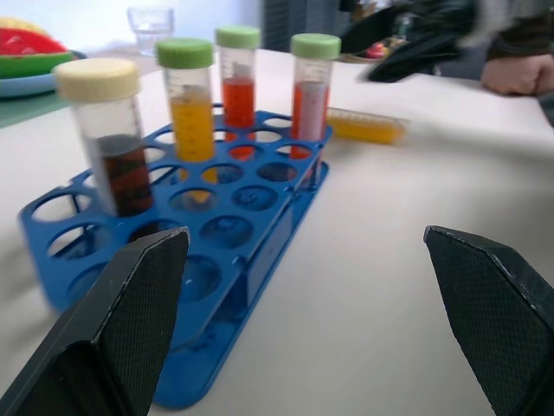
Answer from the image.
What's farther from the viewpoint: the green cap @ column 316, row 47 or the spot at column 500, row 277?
The green cap @ column 316, row 47.
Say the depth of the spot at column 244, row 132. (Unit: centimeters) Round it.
29 cm.
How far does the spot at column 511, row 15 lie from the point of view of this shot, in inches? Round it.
11 in.
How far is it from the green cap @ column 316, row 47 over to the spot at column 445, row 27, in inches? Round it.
5 in.
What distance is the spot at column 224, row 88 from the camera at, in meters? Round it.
0.29 m.
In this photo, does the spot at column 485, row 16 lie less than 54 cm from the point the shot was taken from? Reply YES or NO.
YES.
